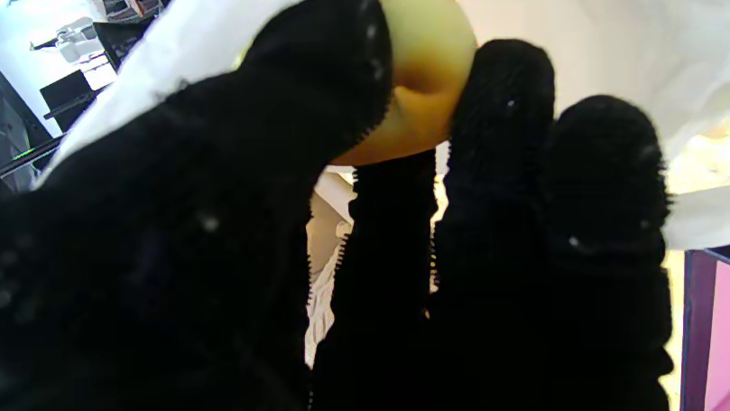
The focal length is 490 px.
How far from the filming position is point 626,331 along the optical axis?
10.0 centimetres

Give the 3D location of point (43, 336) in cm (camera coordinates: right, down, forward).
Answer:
(-3.7, 1.5, 5.5)

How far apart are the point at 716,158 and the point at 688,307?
83mm

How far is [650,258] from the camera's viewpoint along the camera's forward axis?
96 mm

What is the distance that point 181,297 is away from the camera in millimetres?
63

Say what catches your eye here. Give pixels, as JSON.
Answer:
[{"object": "mini donut", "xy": [422, 83]}]

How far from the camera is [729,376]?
0.239m

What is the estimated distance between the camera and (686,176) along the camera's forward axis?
250mm

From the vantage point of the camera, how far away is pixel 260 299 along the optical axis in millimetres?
68

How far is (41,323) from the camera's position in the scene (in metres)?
0.055

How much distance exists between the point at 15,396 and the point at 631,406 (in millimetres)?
103

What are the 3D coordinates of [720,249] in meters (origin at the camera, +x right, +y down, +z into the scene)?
(0.114, 0.014, 0.163)

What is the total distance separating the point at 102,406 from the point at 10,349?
0.039ft

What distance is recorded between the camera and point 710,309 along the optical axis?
0.646ft
